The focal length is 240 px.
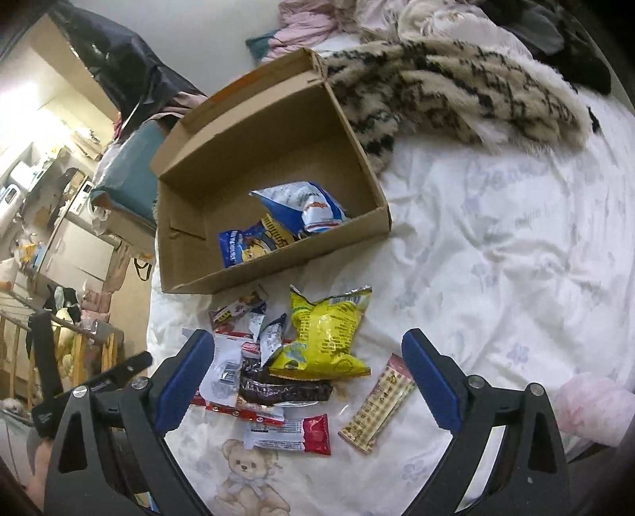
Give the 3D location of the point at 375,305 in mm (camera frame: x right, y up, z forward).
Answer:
(69, -42, 242)

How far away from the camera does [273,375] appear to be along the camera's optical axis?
0.712 ft

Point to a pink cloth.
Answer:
[588,413]

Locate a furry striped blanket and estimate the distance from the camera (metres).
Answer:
(457, 91), 0.204 metres

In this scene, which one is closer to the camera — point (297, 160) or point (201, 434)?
point (201, 434)

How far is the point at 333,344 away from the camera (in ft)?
0.64

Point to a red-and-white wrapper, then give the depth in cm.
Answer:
[289,435], 20.0 cm

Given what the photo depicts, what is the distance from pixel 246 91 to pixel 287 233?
1.005ft

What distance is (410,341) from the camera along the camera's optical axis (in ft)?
0.33

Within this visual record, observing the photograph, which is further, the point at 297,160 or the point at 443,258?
the point at 297,160

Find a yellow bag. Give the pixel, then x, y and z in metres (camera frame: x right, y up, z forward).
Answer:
(326, 337), at (0.016, -0.061, 0.198)

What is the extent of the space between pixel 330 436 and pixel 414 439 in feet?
0.27

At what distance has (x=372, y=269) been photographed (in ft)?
0.86

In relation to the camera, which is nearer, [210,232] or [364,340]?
[364,340]

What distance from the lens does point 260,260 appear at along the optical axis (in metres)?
0.24

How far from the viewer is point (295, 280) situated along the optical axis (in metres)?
0.30

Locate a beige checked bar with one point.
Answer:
(377, 404)

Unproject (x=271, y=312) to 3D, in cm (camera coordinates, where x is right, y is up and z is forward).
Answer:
(-4.5, -6.0, 29.7)

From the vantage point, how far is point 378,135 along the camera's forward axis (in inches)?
11.33

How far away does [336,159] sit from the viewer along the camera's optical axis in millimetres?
324

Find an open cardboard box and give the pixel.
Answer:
[276,266]

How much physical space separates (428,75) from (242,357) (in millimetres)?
414

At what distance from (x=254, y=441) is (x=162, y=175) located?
0.38 metres
